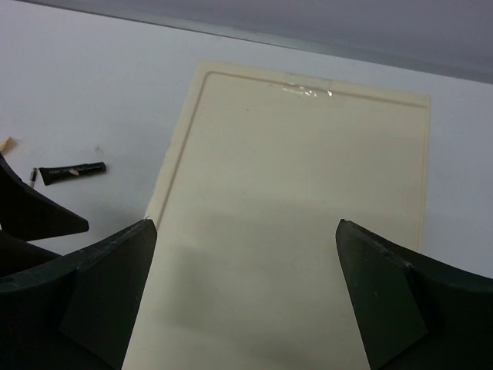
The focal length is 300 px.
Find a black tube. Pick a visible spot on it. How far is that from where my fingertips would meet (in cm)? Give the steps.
Where the fingertips would meet: pixel (243, 226), depth ≈ 14.9 cm
Black tube: pixel (57, 173), depth ≈ 46.3 cm
Forward = object depth − fingertip depth = 46.3 − 14.9 = 31.4 cm
Right of the fingertips ≈ -28.7 cm
Down from the fingertips ≈ -3.6 cm
Straight-line distance = √(forward² + right² + down²) = √(31.4² + (-28.7)² + (-3.6)²) = 42.7 cm
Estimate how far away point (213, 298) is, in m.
0.177
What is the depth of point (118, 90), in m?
0.509
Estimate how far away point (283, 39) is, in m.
0.528
